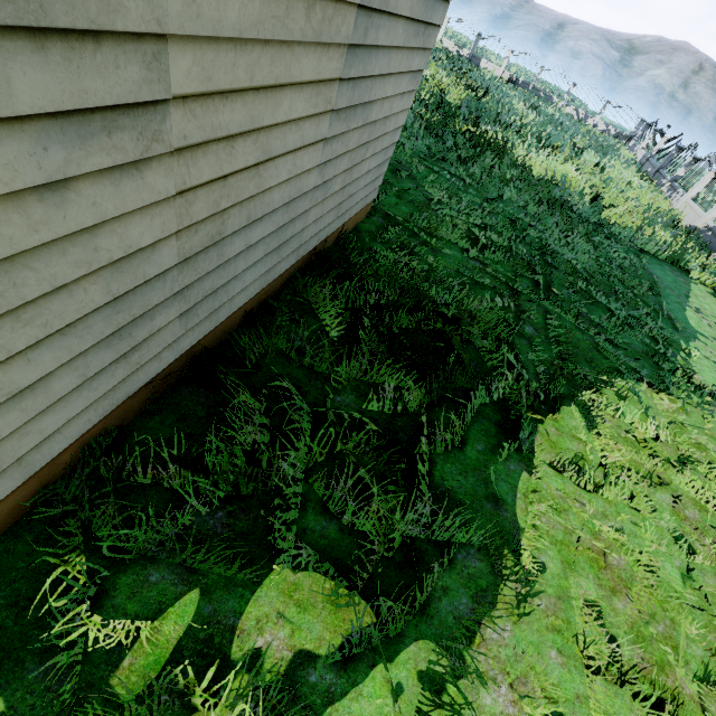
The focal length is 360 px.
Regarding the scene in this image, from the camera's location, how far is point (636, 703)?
2.94 metres

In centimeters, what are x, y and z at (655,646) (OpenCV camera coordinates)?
(277, 269, 334)

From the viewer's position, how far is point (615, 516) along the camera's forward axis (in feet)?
13.7

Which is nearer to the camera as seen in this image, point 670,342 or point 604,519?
point 604,519

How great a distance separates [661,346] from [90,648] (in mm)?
9933

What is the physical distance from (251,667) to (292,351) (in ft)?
8.93

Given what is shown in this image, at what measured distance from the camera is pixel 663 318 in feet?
28.7

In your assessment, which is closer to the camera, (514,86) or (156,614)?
(156,614)

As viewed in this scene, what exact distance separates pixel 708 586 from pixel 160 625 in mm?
5503

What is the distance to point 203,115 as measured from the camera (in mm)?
2010

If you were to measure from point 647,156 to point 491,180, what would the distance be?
22.0m

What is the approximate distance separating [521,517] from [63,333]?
165 inches

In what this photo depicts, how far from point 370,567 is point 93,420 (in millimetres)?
2354

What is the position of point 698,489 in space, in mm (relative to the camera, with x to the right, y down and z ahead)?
(4765, 1839, 5008)

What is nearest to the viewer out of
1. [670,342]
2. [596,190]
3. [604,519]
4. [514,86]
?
[604,519]

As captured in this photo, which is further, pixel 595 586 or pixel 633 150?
pixel 633 150

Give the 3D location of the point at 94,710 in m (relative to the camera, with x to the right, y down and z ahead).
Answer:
(-1.47, 1.98, 2.00)

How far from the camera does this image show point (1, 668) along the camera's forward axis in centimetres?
199

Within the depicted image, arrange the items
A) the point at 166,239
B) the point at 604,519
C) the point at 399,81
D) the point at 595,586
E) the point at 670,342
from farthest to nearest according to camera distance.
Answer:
1. the point at 670,342
2. the point at 399,81
3. the point at 604,519
4. the point at 595,586
5. the point at 166,239

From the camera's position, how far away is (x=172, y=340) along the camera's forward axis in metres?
2.94

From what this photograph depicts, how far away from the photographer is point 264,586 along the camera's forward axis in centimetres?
263

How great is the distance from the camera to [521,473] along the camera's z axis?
4125mm

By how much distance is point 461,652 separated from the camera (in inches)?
109
